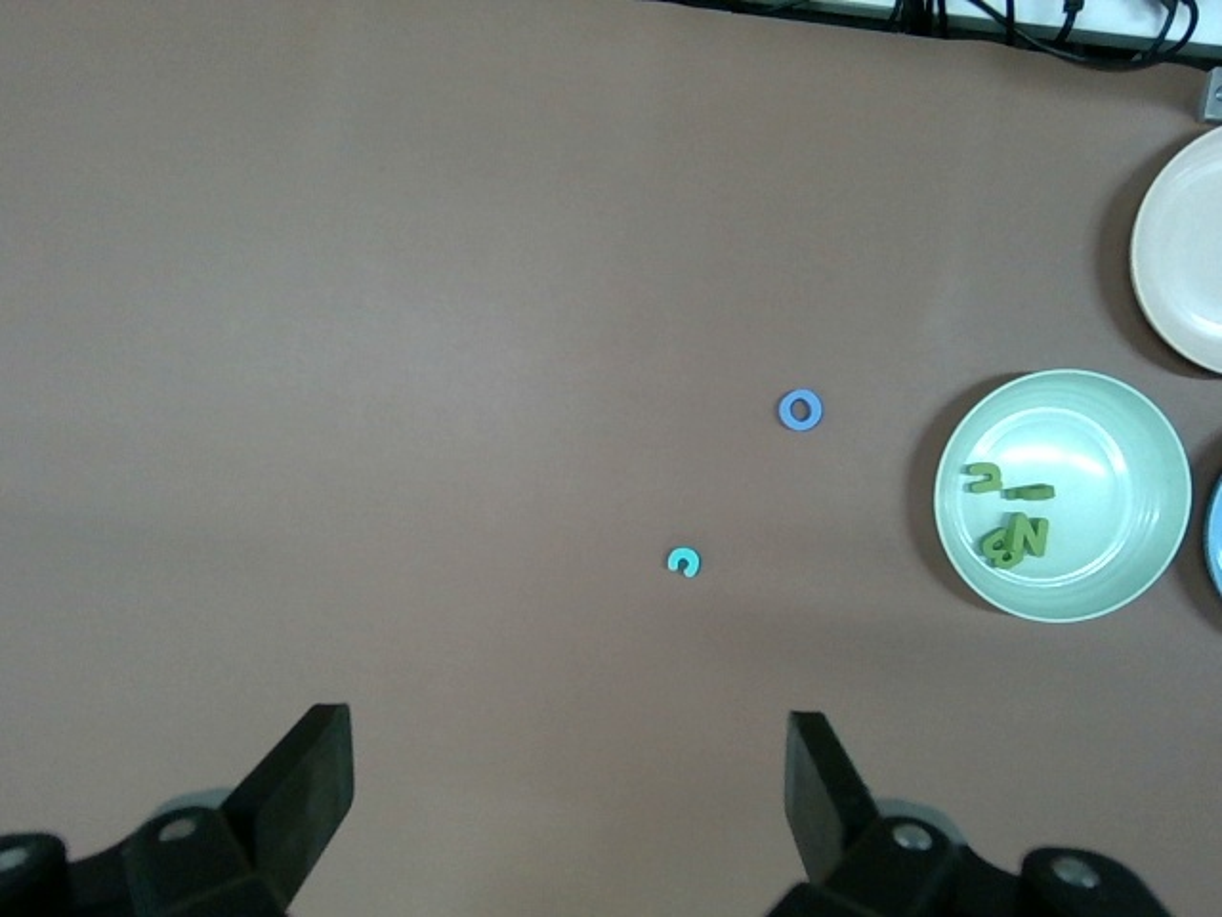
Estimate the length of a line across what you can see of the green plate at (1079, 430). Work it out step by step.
Actual span ≈ 19.7 cm
Opposite edges: (1062, 371), (1062, 621)
Span in pixels = 621 - 371 = 250 px
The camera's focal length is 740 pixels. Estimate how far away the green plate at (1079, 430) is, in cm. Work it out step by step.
Depth = focal length · actual span / span in pixels = 740 · 19.7 / 250 = 58.3 cm
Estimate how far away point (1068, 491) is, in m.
0.591
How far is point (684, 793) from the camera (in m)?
0.616
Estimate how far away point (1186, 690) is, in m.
0.601
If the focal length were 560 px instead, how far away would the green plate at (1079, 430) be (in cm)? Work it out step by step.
Depth = focal length · actual span / span in pixels = 560 · 19.7 / 250 = 44.1 cm
